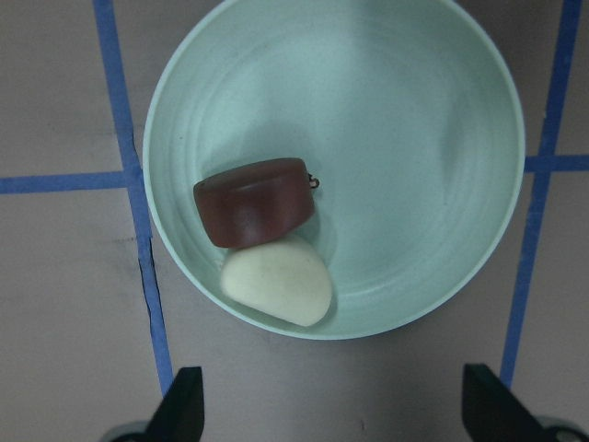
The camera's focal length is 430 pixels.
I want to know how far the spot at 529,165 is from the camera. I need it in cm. Approximately 25.0 cm
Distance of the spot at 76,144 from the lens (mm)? Approximately 241 mm
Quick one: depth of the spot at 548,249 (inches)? Approximately 10.6 in
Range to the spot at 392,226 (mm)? Approximately 259 mm
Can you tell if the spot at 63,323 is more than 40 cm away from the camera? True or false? False
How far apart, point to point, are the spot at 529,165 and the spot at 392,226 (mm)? Approximately 87 mm
